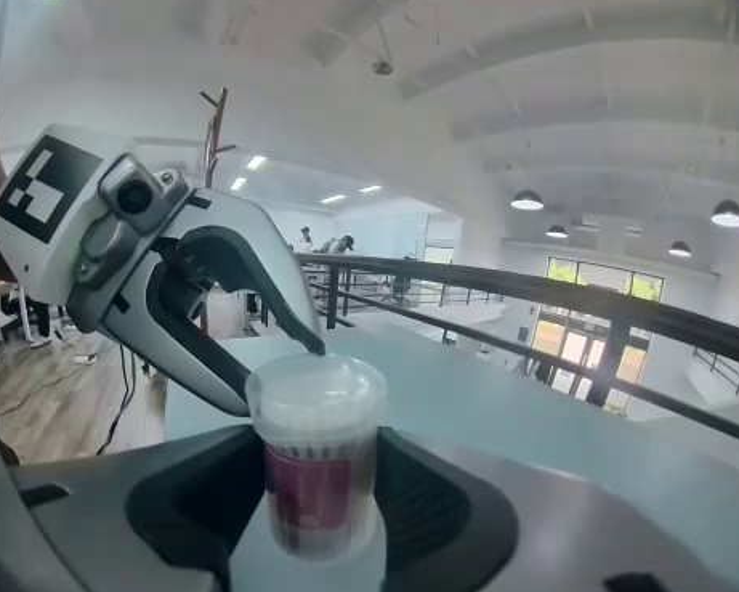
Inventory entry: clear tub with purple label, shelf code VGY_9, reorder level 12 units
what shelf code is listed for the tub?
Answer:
The listed shelf code is VGY_9.
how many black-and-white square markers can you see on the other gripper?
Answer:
There is one marker visible on it.
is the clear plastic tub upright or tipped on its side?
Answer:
The tub is upright.
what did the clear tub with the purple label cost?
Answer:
Can't tell the price from a photo.
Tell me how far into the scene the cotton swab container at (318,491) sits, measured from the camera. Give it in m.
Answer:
About 0.08 m from the camera.
